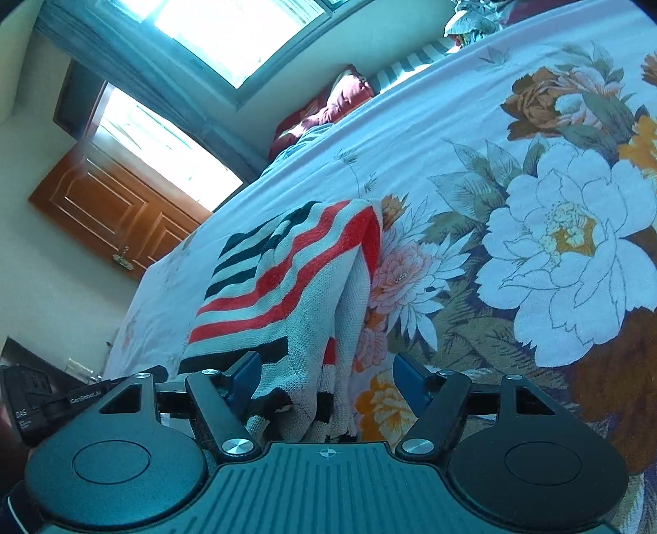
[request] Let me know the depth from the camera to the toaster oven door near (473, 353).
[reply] No toaster oven door in view, so I can't say.
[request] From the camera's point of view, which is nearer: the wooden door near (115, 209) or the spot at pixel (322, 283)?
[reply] From the camera's viewpoint, the closer of the wooden door near (115, 209) and the spot at pixel (322, 283) is the spot at pixel (322, 283).
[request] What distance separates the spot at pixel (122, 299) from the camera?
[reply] The camera is separated from the spot at pixel (122, 299) by 204.1 cm.
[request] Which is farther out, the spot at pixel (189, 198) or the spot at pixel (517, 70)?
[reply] Ranking the spot at pixel (189, 198) and the spot at pixel (517, 70) by depth, the farther comes out as the spot at pixel (189, 198).
